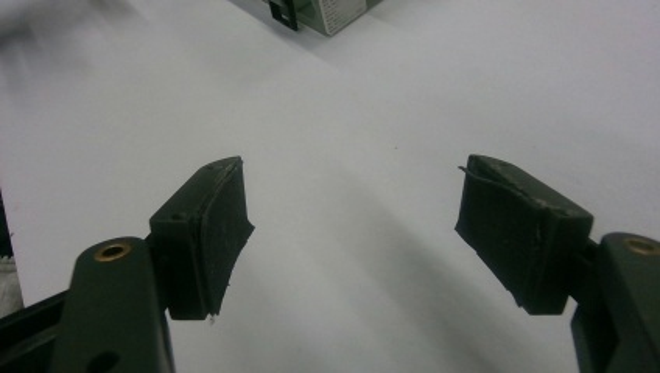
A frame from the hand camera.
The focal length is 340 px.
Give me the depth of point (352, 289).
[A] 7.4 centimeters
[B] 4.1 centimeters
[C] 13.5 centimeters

C

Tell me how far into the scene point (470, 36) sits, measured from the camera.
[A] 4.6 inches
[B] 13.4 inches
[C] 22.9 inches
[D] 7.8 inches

D

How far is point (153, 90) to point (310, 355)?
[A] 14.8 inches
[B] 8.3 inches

B

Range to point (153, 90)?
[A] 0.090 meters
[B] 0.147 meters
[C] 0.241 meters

C

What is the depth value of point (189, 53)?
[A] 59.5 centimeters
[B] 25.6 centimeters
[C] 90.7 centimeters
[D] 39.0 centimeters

B

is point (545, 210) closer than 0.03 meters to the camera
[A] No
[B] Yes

A

